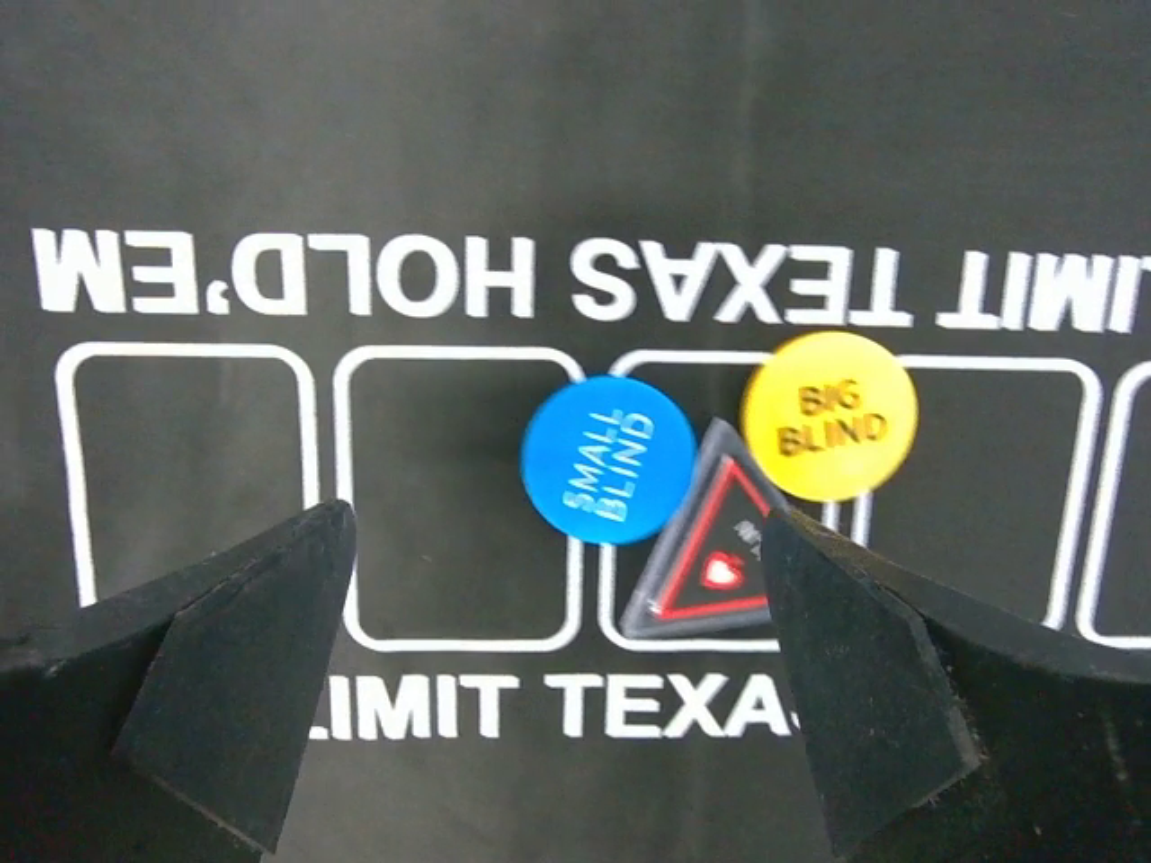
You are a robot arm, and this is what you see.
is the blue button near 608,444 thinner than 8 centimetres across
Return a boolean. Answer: true
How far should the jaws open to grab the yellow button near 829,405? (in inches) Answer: Probably around 2.0 inches.
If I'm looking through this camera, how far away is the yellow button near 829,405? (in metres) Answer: Looks like 0.207 metres.
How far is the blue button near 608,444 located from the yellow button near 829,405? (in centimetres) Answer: They're about 6.6 centimetres apart.
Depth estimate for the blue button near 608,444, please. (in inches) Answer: About 8.1 inches from the camera.
